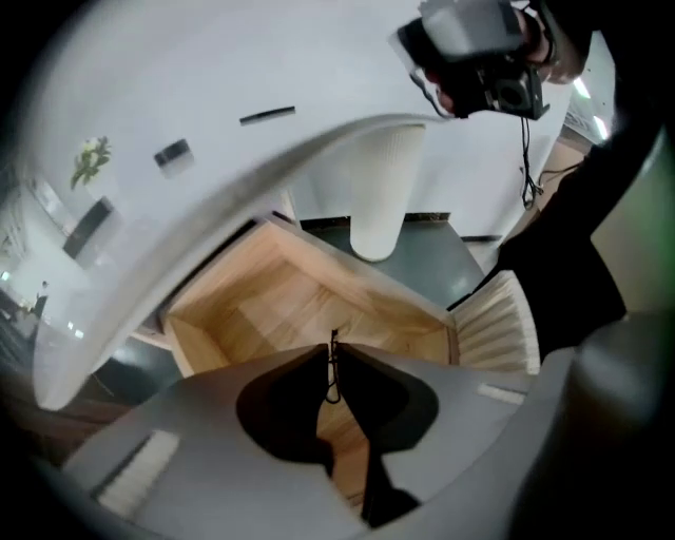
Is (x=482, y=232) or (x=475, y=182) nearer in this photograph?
(x=475, y=182)

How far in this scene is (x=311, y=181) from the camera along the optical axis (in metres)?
0.935

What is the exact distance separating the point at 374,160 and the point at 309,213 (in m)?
0.710

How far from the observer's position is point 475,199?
3.342ft

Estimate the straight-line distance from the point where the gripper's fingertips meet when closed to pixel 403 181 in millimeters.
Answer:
670

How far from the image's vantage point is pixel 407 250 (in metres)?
1.056

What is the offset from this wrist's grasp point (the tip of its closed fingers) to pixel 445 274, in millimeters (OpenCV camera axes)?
(724, -9, 832)

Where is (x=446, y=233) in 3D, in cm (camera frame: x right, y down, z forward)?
(90.3, -28.3, 113.4)

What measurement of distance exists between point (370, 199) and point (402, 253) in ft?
1.695

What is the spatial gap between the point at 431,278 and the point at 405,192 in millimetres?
595

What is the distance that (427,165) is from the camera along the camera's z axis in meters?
0.844

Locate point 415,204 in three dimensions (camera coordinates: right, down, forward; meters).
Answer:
(0.598, -0.487, 1.087)

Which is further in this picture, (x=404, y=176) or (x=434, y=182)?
(x=434, y=182)

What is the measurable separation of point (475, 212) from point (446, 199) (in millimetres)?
391

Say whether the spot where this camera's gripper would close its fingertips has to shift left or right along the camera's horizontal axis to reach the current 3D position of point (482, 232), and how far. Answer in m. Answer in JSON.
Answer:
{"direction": "right", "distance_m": 1.537}

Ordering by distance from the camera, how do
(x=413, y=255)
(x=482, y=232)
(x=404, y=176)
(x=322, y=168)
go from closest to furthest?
(x=404, y=176)
(x=322, y=168)
(x=413, y=255)
(x=482, y=232)

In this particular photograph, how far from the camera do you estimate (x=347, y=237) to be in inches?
44.37

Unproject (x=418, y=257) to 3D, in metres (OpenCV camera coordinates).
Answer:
(0.564, -0.071, 1.022)

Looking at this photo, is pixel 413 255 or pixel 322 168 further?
pixel 413 255

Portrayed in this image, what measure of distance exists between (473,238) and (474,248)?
0.104 metres

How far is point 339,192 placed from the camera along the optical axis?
3.286ft

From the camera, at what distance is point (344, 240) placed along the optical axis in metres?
1.112

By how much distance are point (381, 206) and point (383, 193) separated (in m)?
0.068

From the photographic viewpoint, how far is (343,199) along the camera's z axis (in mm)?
1046

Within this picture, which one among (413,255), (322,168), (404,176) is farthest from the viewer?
(413,255)

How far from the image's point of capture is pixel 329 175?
90.4 cm
